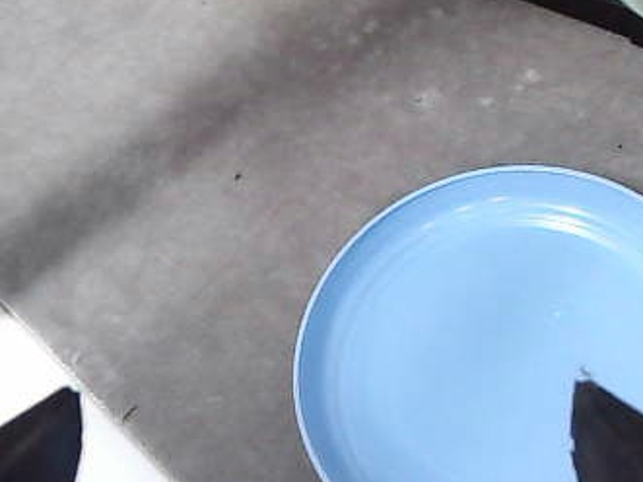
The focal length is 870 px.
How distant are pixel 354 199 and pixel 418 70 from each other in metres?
0.099

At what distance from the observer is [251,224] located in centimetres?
52.5

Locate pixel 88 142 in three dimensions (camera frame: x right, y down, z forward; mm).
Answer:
(-164, -69, 616)

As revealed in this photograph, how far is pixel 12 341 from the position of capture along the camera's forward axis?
543mm

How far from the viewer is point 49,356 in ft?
1.736

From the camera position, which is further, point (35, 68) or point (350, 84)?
point (35, 68)

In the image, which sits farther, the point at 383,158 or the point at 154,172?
the point at 154,172

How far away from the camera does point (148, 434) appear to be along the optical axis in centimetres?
47.3

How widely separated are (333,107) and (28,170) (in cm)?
23.0

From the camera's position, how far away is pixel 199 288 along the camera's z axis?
1.685 ft

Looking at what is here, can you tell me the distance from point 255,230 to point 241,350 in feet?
0.256

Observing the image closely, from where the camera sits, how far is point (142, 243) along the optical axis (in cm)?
54.7

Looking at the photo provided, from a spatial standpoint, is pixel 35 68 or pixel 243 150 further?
pixel 35 68

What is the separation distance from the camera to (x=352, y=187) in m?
0.512

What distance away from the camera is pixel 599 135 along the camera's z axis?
1.547ft

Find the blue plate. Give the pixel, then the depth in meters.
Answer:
(515, 368), 0.414 meters

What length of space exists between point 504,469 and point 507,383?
40 millimetres

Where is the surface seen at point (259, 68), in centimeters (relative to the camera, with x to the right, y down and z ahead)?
(-4.3, -11.8, 59.6)
